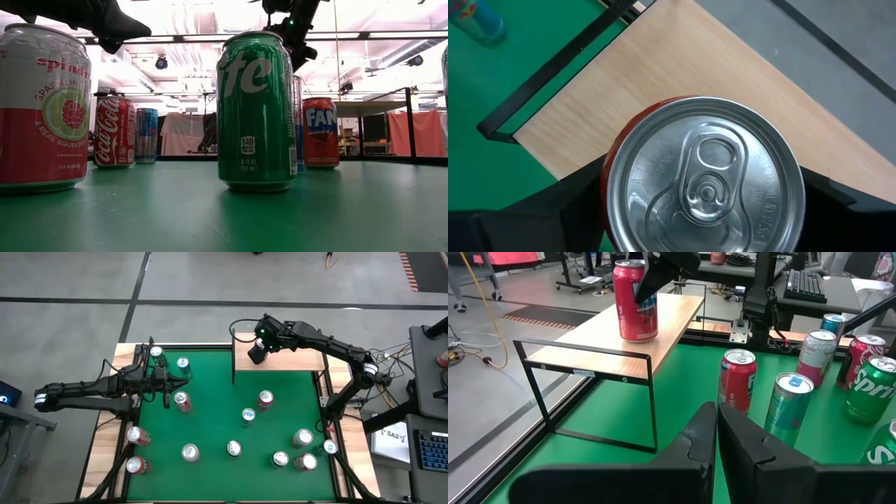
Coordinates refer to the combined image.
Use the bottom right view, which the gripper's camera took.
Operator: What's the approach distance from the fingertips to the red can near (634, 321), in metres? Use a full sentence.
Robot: Looking down the gripper's axis, the fingertips are behind the red can near (634, 321) by 0.29 m.
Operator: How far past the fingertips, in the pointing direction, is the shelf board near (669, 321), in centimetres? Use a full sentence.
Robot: To be level with the shelf board near (669, 321), the gripper must still advance 41 cm.
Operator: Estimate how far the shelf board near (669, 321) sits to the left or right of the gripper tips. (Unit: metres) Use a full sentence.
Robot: The lateral move that lines the hand up with the shelf board near (669, 321) is 0.06 m left.
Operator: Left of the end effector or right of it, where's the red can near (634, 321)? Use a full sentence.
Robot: With respect to the fingers, the red can near (634, 321) is located on the left.
